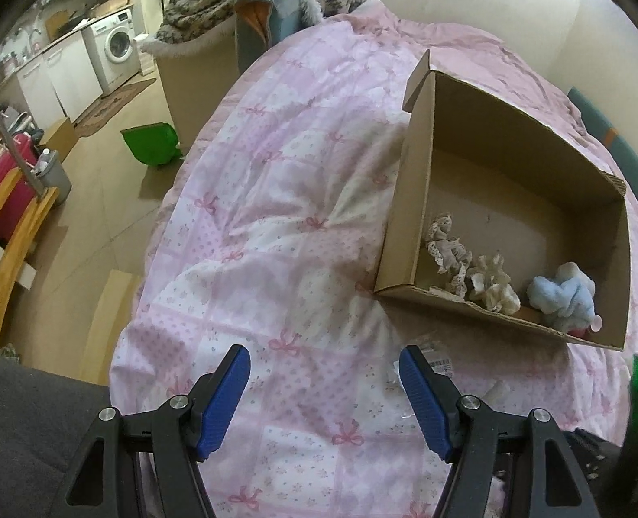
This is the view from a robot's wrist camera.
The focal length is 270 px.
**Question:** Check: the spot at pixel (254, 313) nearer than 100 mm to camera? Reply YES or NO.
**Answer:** NO.

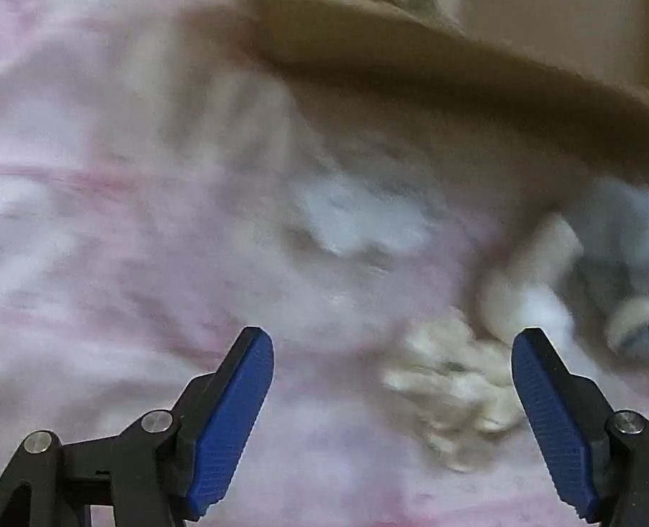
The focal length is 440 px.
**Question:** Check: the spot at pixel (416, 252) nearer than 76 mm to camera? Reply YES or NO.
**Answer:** NO.

